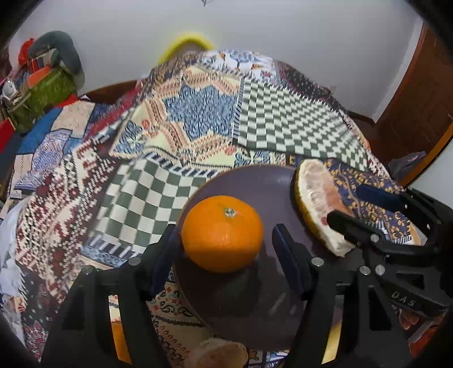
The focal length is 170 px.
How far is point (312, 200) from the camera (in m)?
0.164
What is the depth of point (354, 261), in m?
0.133
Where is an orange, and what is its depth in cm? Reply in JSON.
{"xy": [222, 229], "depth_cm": 11.2}
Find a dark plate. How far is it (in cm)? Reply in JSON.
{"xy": [250, 306], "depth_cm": 11.7}
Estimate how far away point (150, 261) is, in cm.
7.3
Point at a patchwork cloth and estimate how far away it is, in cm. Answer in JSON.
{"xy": [274, 119], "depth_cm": 27.8}
